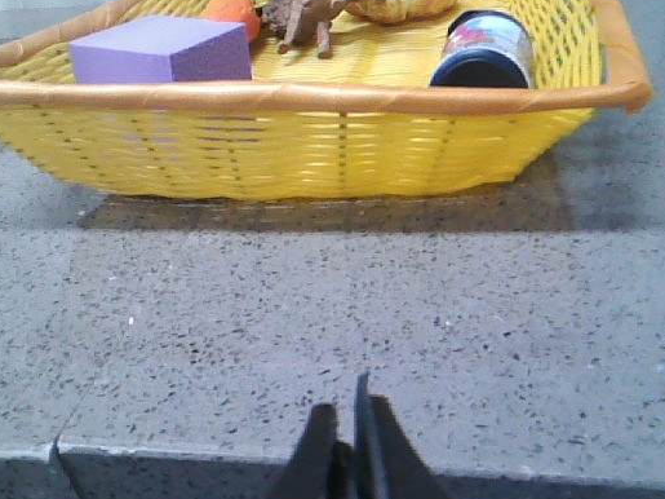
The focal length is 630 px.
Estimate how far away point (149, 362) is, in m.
0.219
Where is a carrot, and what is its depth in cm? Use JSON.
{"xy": [233, 5], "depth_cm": 45.3}
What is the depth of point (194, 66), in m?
0.287
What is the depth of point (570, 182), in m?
0.297
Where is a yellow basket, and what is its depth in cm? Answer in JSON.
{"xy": [350, 123], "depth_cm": 24.1}
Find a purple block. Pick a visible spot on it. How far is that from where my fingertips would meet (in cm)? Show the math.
Where the fingertips would meet: pixel (355, 450), depth ≈ 11.7 cm
Purple block: pixel (153, 48), depth ≈ 28.1 cm
Forward = object depth − fingertip depth = 28.1 − 11.7 = 16.4 cm
Right of the fingertips ≈ -8.5 cm
Down from the fingertips ≈ -13.2 cm
Straight-line distance = √(forward² + right² + down²) = √(16.4² + (-8.5)² + (-13.2)²) = 22.7 cm
